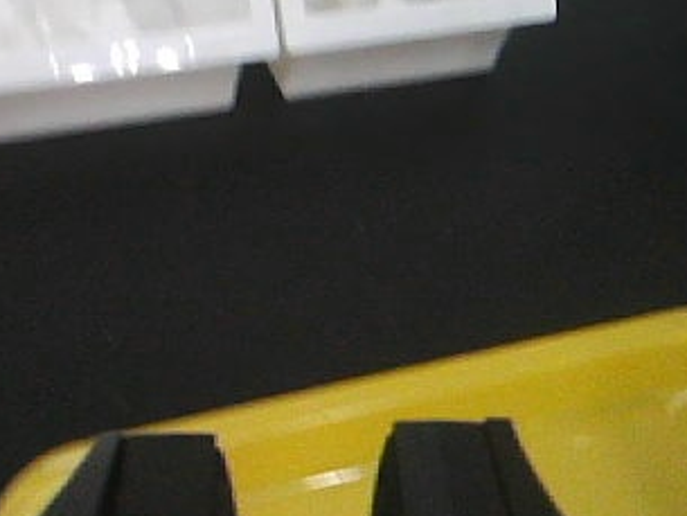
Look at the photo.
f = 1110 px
Q: At what distance from the camera does the spot at (386,456) appear? (in mm)
A: about 114 millimetres
Q: Find which of the spot at (426,465) and the spot at (32,10) lies farther from the camera.
A: the spot at (32,10)
Q: Depth reading at the spot at (104,163)? (in mm)
A: about 550 millimetres
